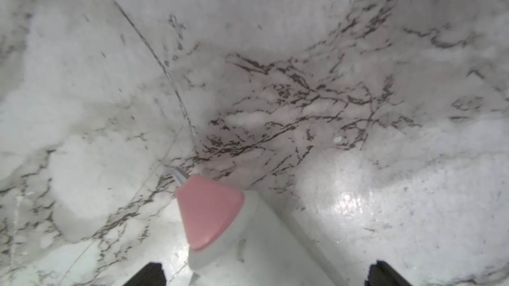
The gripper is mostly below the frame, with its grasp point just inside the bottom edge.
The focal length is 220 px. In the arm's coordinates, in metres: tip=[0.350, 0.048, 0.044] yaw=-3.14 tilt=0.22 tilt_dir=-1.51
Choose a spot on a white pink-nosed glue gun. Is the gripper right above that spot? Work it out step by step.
White pink-nosed glue gun: pixel (266, 285)
Going straight down, the gripper lands at: (267, 278)
Error right in the image ≈ -0.001 m
Error up in the image ≈ 0.000 m
Image right, in the arm's axes = (cos(yaw), sin(yaw)) = (cos(-3.14), sin(-3.14)) = (-1.000, -0.002)
Image up, in the arm's axes = (-sin(yaw), cos(yaw)) = (0.002, -1.000)
Move = error right × image right + error up × image up = -0.001 × (-1.000, -0.002) + 0.000 × (0.002, -1.000) = (0.001, 0.000) m
New position = tip + move = (0.350, 0.048) + (0.001, 0.000) = (0.351, 0.048) m
Length of the move = √(0.001² + 0.000²) = 0.001 m
Lined up (within 0.02 m)? 0.001 < 0.02, so yes
